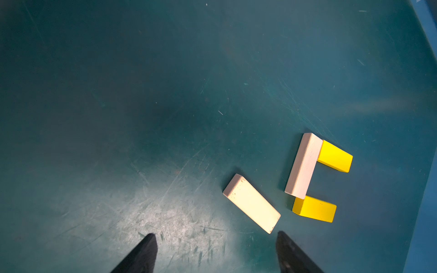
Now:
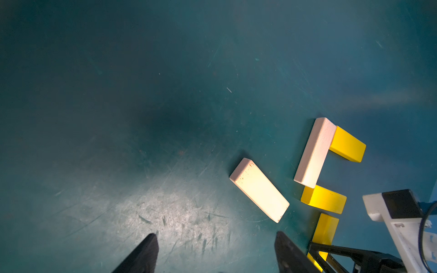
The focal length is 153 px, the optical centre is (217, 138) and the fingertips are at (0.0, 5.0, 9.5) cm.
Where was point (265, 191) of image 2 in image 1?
[257, 204]
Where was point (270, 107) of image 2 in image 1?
[259, 126]
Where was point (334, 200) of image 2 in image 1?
[324, 210]
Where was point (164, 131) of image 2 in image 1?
[161, 153]
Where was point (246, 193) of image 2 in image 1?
[239, 206]
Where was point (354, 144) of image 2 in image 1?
[340, 155]
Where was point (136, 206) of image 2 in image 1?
[136, 223]
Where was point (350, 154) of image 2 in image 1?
[337, 165]
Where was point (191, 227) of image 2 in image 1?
[188, 241]
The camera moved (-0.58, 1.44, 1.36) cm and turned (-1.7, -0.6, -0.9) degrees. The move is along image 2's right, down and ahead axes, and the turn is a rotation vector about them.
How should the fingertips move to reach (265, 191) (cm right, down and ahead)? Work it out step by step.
Match in image 1: (257, 204)
Lens distortion: small
With the camera's turn undone = (257, 204) rotated by (1.7, 0.6, 0.9) degrees = (257, 199)
Parallax in x = 257 - 265 = -8 px, too small to triangulate
Estimated depth ~ 17.6 cm
Right of the camera ~ 5.6 cm
Down from the camera ~ 5.7 cm
Offset = (right, down, depth) - fingertips = (5.6, 5.7, 17.6) - (0.0, 5.0, 9.5) = (5.6, 0.7, 8.1) cm
Would the fingertips close on that exact spot? no
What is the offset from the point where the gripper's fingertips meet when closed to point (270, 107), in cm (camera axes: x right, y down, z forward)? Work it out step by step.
Match in image 1: (259, 126)
Lens distortion: small, but non-square pixels can throw off triangulation
Estimated depth ~ 17.7 cm
Right of the camera ~ 6.1 cm
Down from the camera ~ -3.4 cm
Offset = (right, down, depth) - fingertips = (6.1, -3.4, 17.7) - (0.0, 5.0, 9.5) = (6.1, -8.4, 8.2) cm
Would the fingertips close on that exact spot? no
